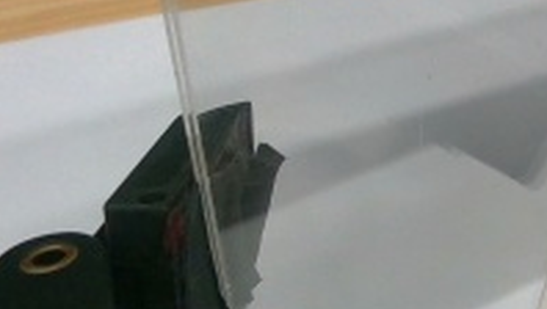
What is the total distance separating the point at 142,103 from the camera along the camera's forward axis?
0.282 m

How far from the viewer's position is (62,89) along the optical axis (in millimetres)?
285

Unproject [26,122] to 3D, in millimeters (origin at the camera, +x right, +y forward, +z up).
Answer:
(-104, 272, 14)

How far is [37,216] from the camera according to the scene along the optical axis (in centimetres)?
24.3

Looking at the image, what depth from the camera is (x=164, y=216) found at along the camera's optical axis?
0.075 metres

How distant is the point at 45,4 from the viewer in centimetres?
34.3

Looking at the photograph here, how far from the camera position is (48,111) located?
0.277 metres

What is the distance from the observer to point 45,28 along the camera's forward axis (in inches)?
12.99

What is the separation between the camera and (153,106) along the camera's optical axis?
0.923 ft

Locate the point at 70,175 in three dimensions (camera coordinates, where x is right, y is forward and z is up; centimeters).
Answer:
(-8.1, 25.6, -0.8)

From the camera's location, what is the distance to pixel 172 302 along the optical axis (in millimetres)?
79

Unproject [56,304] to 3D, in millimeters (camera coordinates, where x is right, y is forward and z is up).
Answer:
(-22, 65, -15)
